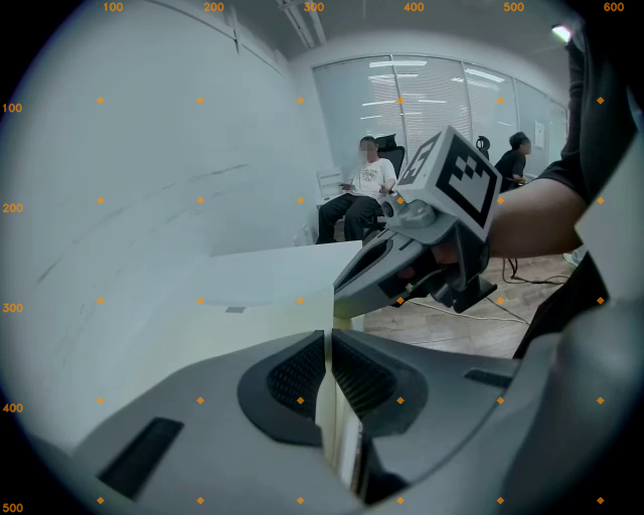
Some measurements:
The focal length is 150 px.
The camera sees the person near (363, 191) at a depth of 1406 millimetres.
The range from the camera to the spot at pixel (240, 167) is 716 millimetres.
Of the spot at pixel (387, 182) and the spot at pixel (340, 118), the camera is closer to the spot at pixel (387, 182).
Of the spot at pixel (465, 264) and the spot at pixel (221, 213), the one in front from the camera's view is the spot at pixel (465, 264).
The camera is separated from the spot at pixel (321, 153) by 1978 millimetres.
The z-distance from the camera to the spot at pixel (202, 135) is 460 millimetres.
